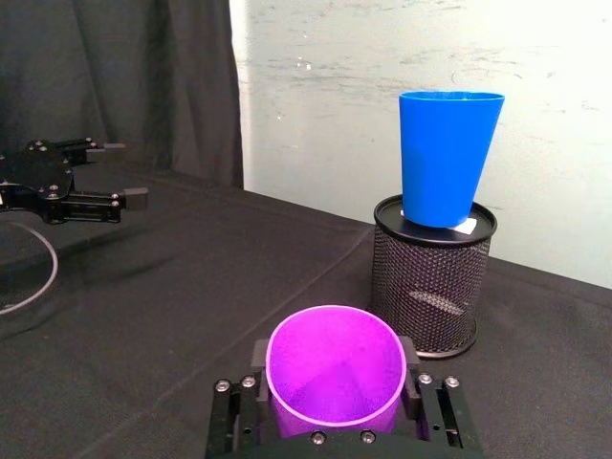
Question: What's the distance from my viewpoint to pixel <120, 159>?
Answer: I'd estimate 370 millimeters.

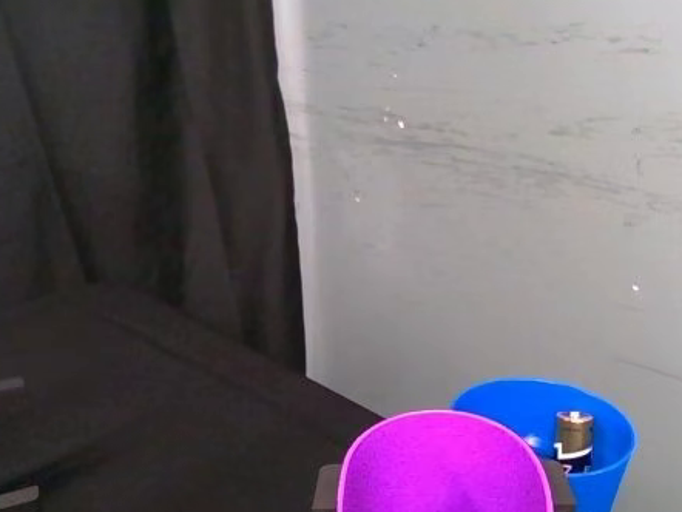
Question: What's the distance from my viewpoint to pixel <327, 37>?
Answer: I'd estimate 834 millimeters.

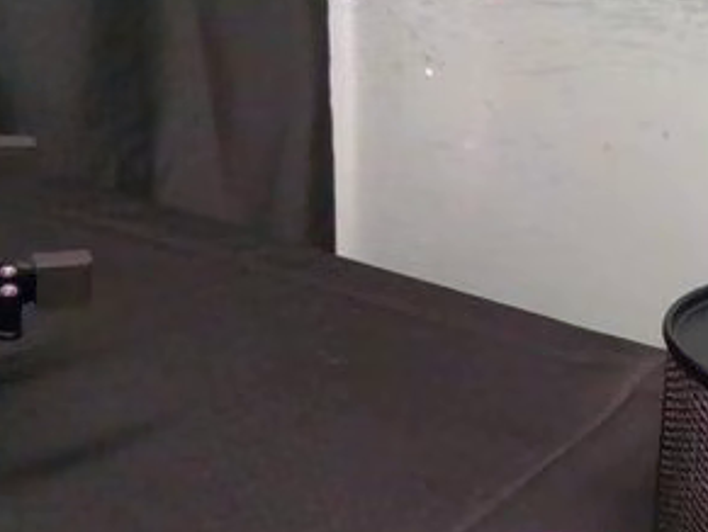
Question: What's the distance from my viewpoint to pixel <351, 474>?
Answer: I'd estimate 383 millimeters.

